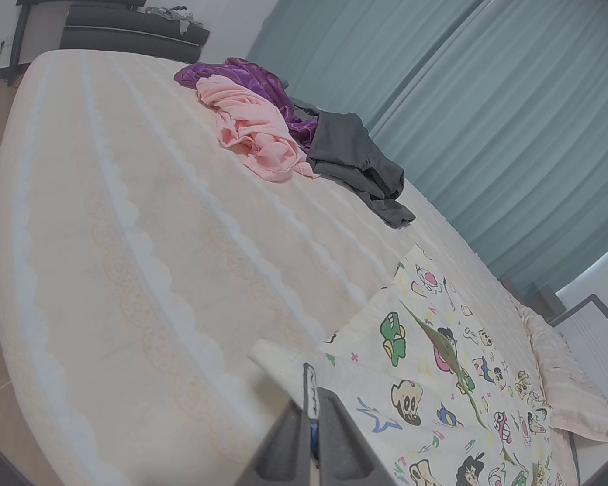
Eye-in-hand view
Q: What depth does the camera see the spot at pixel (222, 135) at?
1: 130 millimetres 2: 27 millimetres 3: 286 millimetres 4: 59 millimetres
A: 3
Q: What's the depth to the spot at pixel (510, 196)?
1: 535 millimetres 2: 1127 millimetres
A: 2
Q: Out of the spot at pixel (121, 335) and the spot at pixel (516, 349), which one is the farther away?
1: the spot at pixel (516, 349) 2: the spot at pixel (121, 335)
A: 1
